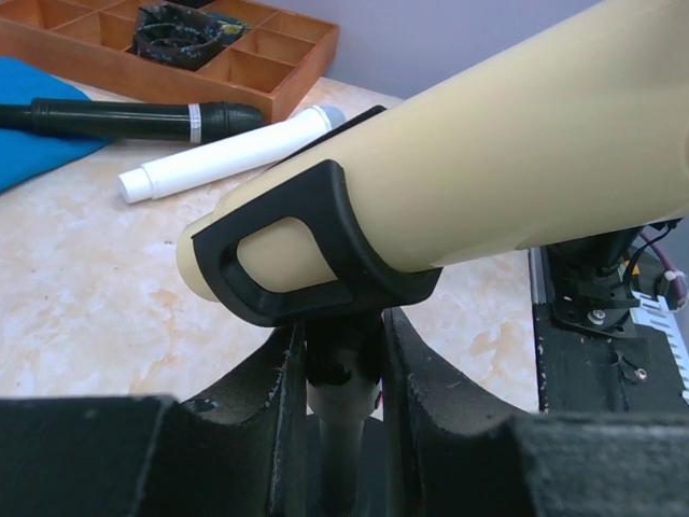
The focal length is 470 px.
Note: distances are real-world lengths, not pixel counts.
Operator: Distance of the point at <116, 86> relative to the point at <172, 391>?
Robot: The distance is about 0.378 m.
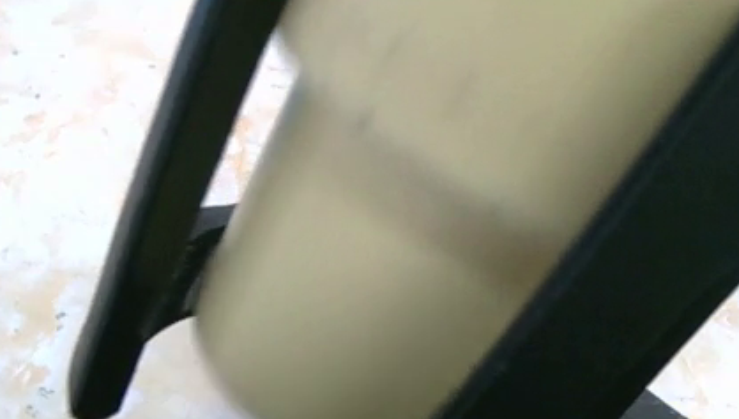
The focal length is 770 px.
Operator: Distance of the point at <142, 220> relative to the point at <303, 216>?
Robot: The distance is about 0.020 m.
